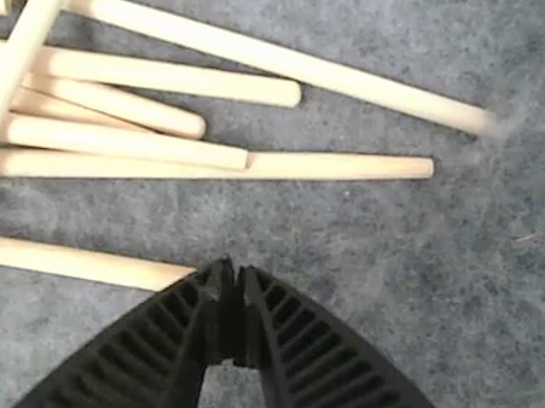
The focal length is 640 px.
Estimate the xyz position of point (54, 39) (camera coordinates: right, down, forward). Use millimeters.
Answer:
(-47, -35, 137)

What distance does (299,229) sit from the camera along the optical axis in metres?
0.136

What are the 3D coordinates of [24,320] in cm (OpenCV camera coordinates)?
(-5.0, 2.4, 13.2)

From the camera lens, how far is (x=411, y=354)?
0.135 m

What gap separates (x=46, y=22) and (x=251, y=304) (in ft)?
0.221

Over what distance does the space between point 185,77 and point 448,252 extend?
6.7 centimetres

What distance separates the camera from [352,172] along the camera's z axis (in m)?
0.136

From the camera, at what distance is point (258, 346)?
11.5 centimetres

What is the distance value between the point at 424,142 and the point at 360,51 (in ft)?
0.080

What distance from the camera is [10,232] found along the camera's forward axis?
0.436ft

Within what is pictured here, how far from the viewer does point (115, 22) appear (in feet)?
0.441

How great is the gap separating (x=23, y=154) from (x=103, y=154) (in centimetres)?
1.6

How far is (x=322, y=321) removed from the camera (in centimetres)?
11.0

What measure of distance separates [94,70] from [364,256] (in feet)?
0.223

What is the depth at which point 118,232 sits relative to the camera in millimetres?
134

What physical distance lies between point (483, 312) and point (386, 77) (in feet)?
0.178

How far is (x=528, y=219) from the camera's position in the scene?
13.8cm

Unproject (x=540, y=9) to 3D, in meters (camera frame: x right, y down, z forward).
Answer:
(0.060, -0.044, 0.142)
